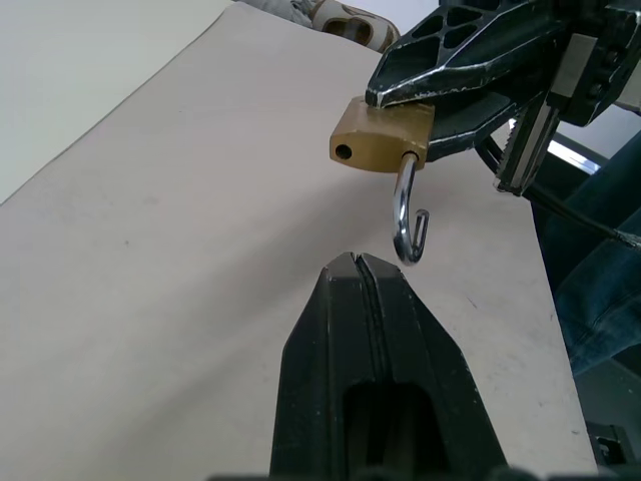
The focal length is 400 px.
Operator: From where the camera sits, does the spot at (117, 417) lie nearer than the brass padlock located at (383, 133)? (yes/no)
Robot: No
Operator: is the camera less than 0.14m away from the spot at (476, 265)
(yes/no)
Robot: No
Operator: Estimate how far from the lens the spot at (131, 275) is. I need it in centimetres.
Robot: Maybe 20.5cm.
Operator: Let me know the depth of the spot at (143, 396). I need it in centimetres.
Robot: It's 16.6cm away.
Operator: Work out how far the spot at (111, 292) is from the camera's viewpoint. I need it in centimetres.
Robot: Estimated at 19.5cm.
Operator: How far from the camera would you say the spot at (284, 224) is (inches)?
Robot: Approximately 10.2in.
